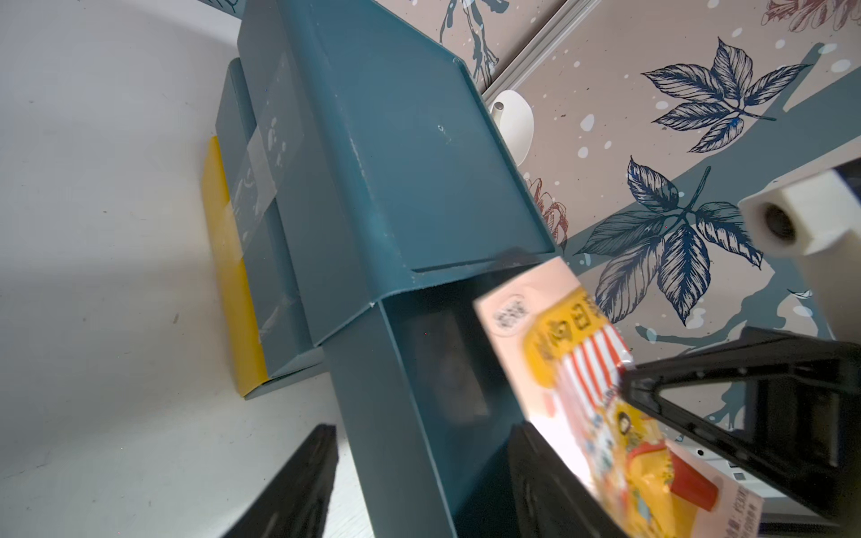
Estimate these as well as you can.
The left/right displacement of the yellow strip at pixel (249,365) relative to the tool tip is 131 millimeters to the left.
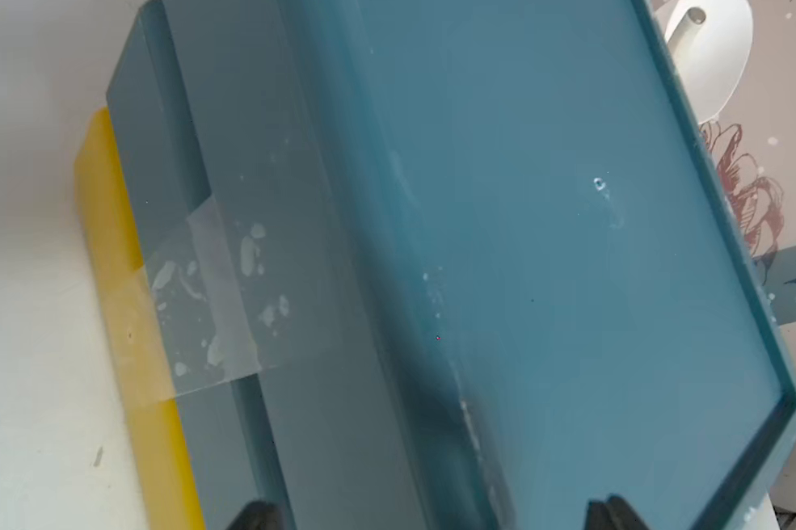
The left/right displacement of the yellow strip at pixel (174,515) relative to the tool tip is 107 millimeters to the left.
